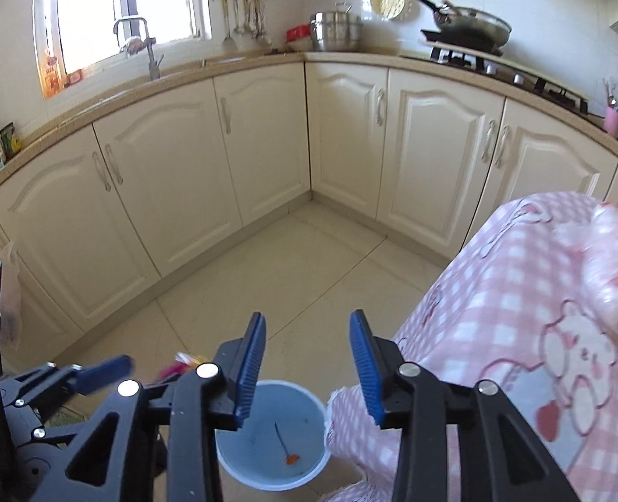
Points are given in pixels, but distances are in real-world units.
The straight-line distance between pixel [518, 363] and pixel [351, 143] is 42.6 inches.
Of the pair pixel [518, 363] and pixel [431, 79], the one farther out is pixel [431, 79].
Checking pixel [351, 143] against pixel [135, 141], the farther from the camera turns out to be pixel [351, 143].
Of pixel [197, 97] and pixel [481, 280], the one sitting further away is pixel [197, 97].
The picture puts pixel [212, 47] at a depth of 42.9 inches.
